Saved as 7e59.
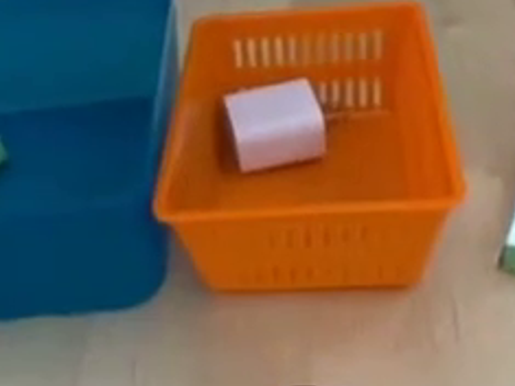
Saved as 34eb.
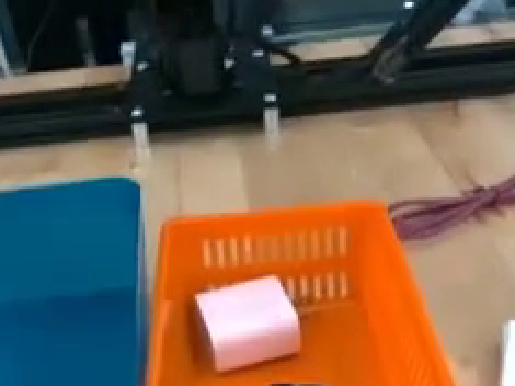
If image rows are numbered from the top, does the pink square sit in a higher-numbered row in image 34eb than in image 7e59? yes
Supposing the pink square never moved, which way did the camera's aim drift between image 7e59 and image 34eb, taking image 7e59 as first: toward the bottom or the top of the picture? the top
